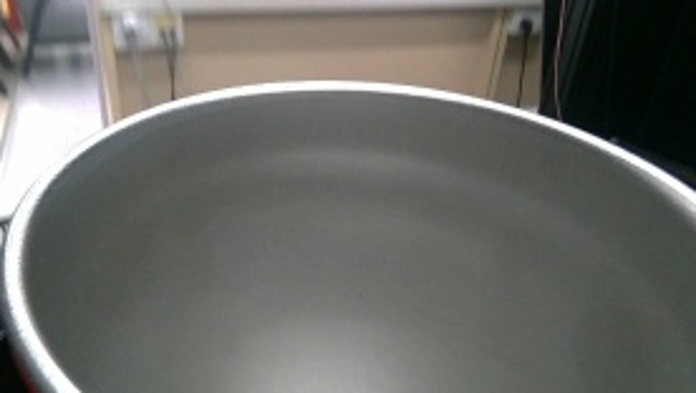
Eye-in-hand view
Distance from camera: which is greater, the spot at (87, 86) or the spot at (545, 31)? the spot at (87, 86)
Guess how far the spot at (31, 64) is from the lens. 3.08 m
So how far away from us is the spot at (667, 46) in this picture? 1.28 m
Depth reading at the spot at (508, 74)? 1.83 m
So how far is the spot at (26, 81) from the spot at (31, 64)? 0.34 m
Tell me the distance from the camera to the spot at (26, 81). 2.81 m
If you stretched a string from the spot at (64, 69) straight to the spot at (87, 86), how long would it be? 0.40 m
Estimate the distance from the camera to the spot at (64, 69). 3.08 m
